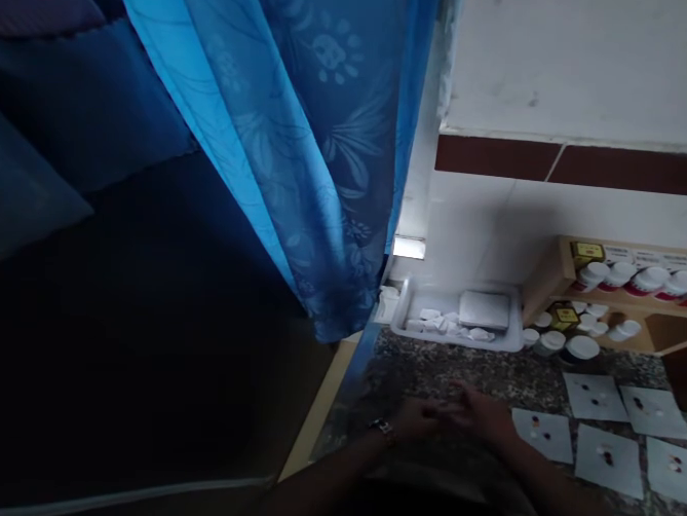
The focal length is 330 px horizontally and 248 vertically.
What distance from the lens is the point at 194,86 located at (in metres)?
0.394

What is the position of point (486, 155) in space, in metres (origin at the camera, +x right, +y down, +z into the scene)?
(0.197, -0.190, 0.417)

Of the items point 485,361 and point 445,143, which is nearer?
point 445,143

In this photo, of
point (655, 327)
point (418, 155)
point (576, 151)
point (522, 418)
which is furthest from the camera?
point (655, 327)

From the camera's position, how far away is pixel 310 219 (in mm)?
560

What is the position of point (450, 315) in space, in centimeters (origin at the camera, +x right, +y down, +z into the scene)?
(24.3, 17.4, 71.7)

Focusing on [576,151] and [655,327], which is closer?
[576,151]

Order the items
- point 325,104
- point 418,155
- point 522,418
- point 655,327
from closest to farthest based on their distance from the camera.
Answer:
point 325,104 → point 418,155 → point 522,418 → point 655,327

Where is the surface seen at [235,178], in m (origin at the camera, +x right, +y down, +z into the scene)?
(-0.164, -0.166, 0.539)

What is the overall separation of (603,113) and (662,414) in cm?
70.7

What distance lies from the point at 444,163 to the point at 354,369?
553mm

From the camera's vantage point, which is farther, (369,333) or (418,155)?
(369,333)

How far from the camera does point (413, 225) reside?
70.0 cm

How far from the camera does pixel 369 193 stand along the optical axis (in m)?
0.408

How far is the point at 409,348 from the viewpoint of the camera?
0.698 meters

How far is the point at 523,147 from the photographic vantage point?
389mm

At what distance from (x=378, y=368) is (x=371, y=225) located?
412mm

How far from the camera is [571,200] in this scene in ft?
1.413

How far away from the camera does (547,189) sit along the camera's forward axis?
431mm

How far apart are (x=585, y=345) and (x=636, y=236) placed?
0.281 metres

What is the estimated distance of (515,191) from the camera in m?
0.456

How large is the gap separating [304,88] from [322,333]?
0.797m

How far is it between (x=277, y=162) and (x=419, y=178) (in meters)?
0.250
